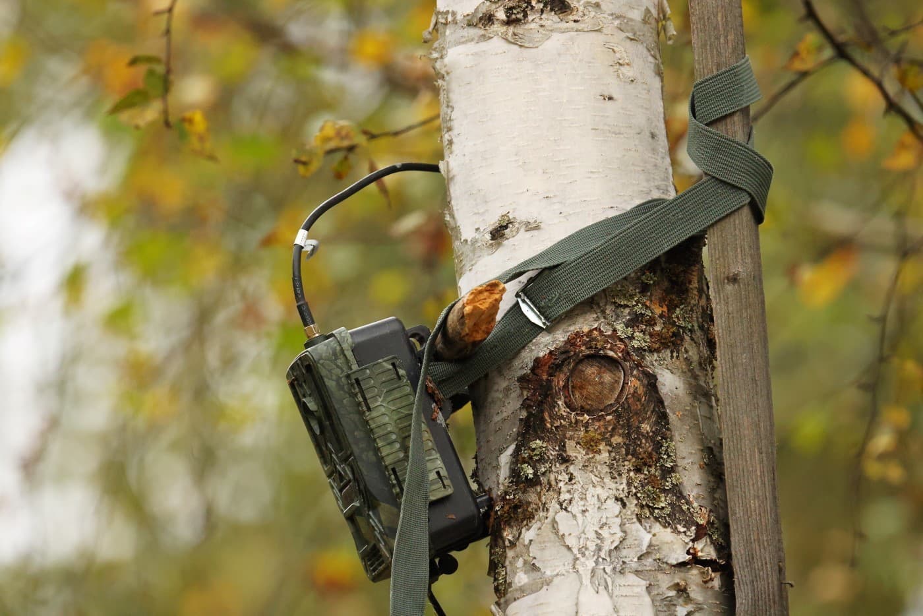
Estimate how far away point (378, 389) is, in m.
4.672
